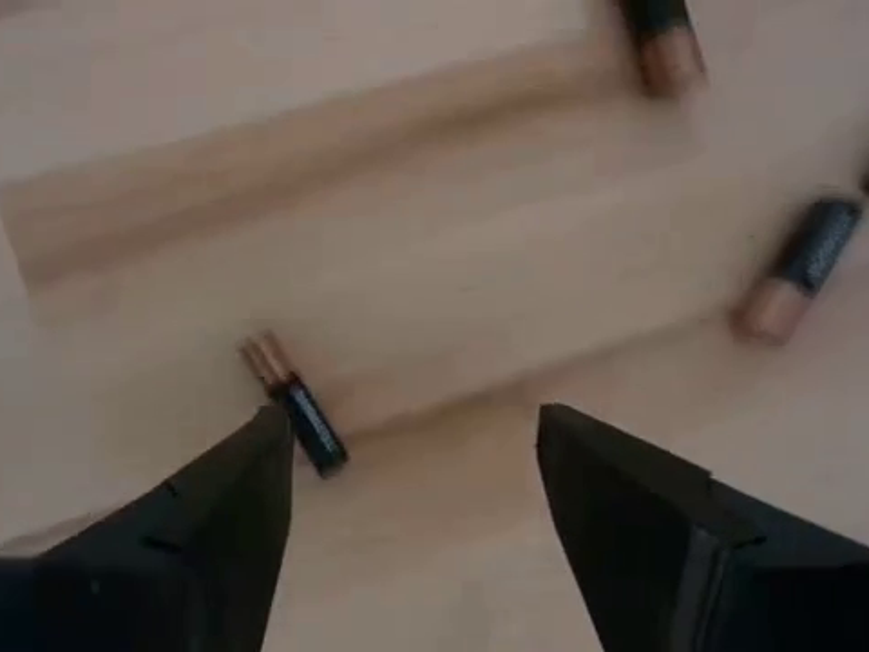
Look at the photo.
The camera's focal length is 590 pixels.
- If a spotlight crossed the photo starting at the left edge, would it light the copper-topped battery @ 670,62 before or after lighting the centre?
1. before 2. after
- 2
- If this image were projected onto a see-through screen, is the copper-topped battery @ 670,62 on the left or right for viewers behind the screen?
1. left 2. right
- 1
